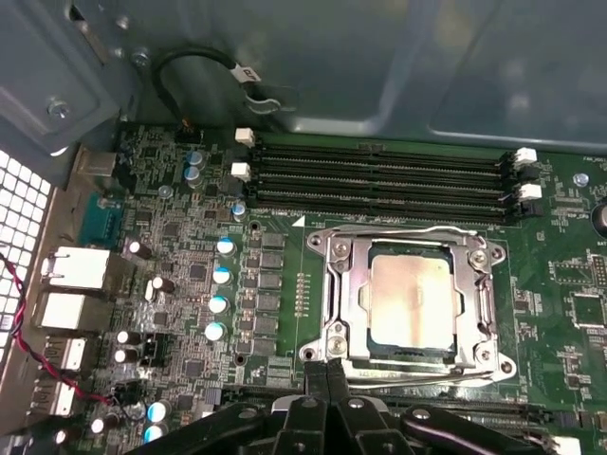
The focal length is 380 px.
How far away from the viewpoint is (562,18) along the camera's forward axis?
0.440ft

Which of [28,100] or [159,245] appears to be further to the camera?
[159,245]

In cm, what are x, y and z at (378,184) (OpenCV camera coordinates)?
(4.1, -2.5, 20.0)

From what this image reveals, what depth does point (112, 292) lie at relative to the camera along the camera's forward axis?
17.1 centimetres

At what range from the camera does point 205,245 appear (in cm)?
19.2

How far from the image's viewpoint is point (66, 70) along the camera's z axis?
132mm

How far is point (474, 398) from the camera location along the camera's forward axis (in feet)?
0.563

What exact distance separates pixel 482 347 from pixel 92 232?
19.4 centimetres

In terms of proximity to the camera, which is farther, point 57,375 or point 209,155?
point 209,155

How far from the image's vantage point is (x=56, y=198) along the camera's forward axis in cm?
16.2

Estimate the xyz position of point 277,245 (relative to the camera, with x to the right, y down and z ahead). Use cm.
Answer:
(-1.2, 0.7, 18.6)

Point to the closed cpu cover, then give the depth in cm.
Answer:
(343, 285), 18.2 cm

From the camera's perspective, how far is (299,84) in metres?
0.181

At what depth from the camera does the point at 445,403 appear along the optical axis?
0.170m

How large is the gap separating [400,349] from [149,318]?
0.120 meters

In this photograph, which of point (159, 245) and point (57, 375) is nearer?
point (57, 375)

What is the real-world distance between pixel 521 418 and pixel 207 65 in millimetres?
213

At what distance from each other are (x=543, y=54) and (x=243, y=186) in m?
0.139
